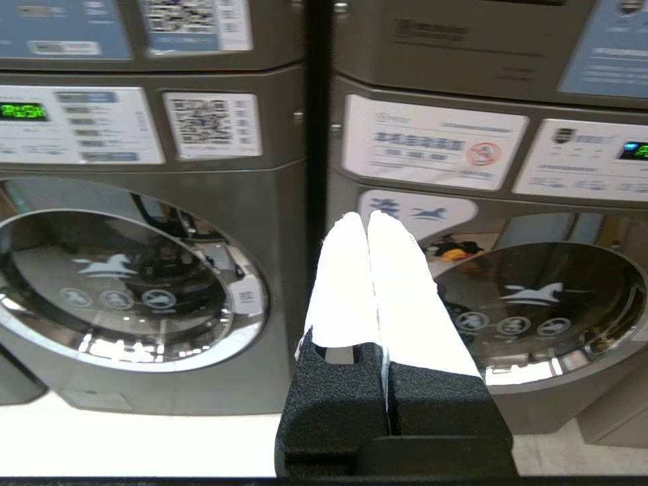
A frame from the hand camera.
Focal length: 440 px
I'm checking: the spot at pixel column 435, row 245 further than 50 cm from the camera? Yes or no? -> yes
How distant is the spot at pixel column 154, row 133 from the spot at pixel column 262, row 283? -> approximately 33.0 cm
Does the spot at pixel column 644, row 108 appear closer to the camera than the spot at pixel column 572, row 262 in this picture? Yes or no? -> yes
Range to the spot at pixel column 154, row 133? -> approximately 52.2 cm
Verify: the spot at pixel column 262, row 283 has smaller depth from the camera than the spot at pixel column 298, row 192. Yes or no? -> no
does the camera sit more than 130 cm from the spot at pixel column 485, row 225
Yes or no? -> no
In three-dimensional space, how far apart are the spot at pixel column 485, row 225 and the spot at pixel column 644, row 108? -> approximately 21.8 cm
